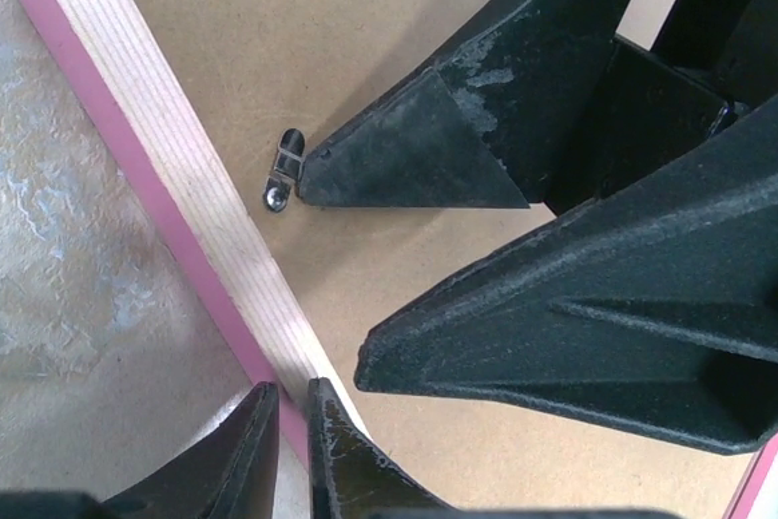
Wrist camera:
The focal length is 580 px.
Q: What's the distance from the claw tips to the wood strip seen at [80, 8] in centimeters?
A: Approximately 9.9 centimetres.
